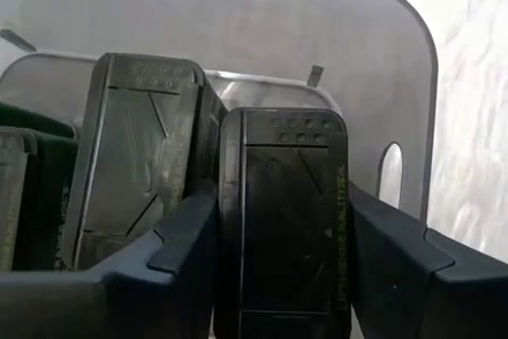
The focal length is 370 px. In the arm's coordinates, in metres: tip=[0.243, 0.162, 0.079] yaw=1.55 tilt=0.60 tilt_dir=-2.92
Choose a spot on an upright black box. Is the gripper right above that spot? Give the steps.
Upright black box: at (282, 225)
Where the gripper would land: (273, 200)
Error right in the image ≈ 0.004 m
Error up in the image ≈ -0.007 m
Image right, in the arm's axes = (cos(yaw), sin(yaw)) = (cos(1.55), sin(1.55)) = (0.021, 1.000)
Image up, in the arm's axes = (-sin(yaw), cos(yaw)) = (-1.000, 0.021)
Move = error right × image right + error up × image up = 0.004 × (0.021, 1.000) + (-0.007) × (-1.000, 0.021) = (0.007, 0.004) m
Goal = tip + move = (0.243, 0.162) + (0.007, 0.004) = (0.250, 0.166) m
Length of the move = √(0.007² + 0.004²) = 0.008 m
Lined up (within 0.02 m)? 0.008 < 0.02, so yes
